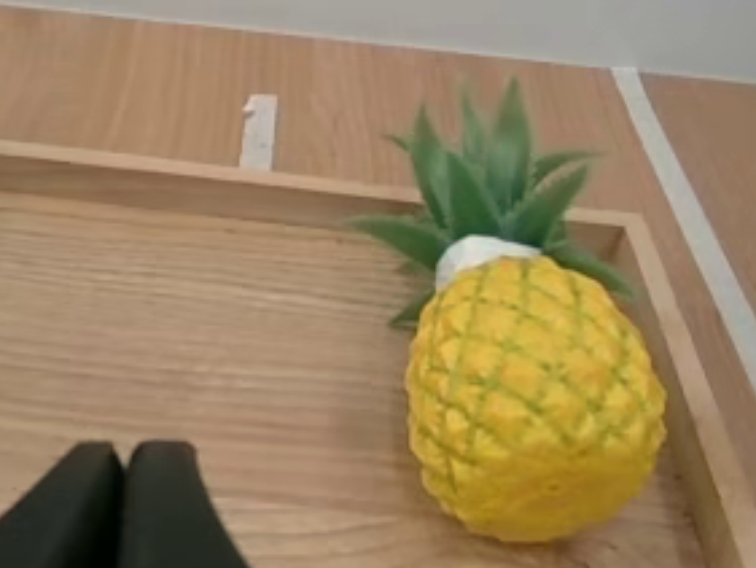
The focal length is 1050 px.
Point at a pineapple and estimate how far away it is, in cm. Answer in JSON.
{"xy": [539, 399], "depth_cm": 22.1}
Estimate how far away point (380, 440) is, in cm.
27.7
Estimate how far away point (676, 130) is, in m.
0.439
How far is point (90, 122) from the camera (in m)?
0.408
